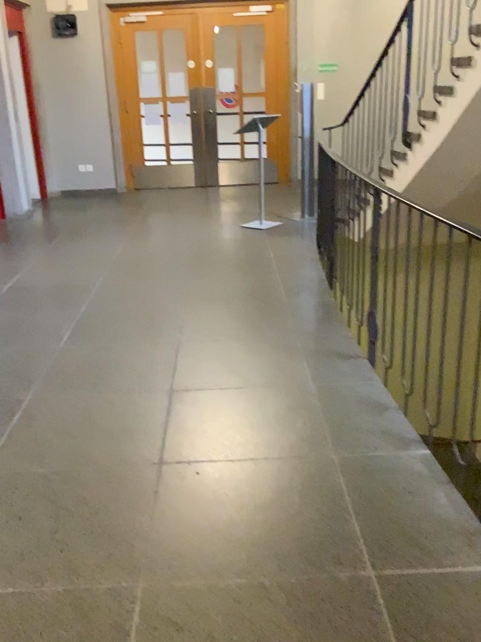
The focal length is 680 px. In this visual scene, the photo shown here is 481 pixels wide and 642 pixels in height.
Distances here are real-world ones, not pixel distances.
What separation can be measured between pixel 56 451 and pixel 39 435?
0.58 ft

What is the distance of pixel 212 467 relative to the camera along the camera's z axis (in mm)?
2639

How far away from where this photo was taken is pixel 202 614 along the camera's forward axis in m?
1.89

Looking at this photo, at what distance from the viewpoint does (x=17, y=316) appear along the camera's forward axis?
443 centimetres

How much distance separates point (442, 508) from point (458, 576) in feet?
1.11

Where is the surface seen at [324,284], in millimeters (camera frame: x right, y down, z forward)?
(609, -263, 4941)

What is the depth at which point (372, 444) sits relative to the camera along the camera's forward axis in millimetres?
2768

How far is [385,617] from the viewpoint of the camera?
6.10 ft

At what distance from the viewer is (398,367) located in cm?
315

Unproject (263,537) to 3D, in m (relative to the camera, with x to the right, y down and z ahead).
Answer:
(0.08, 0.70, 2.21)

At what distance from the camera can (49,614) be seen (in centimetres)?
190

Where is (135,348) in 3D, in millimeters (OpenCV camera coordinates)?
(-595, 158, 3854)

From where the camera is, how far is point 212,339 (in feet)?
13.0

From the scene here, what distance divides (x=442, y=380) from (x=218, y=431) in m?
0.95

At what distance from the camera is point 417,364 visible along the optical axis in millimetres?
2863

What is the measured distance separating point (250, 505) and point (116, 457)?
64cm

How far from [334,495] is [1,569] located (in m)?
1.14

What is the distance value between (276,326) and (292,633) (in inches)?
97.1
